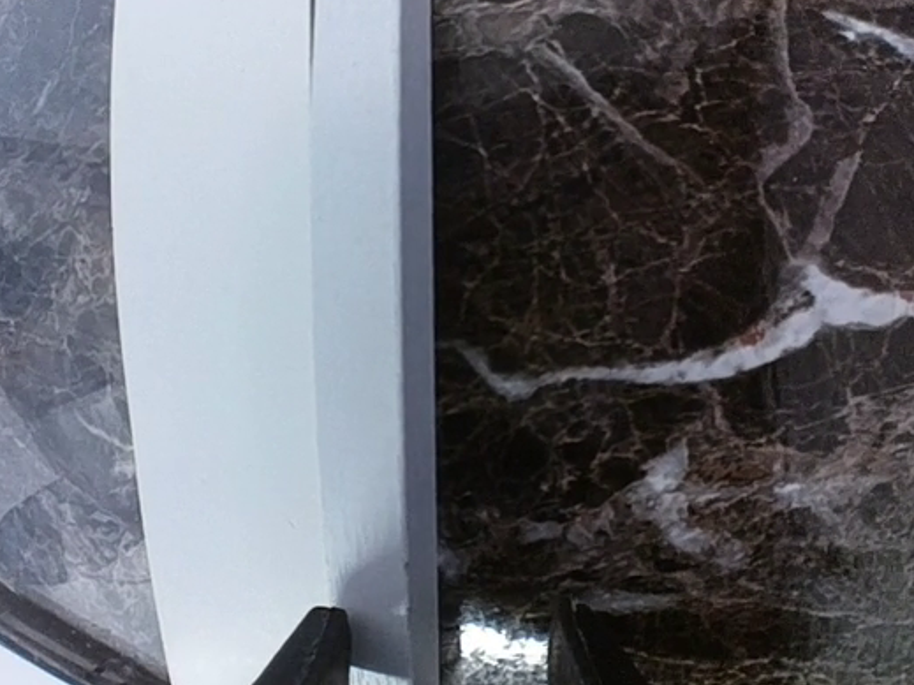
Query: Distance, please: fingertips to the pane near [18, 492]. Tell me briefly.
Result: The Euclidean distance from the gripper fingertips to the pane near [18, 492] is 14.1 cm.
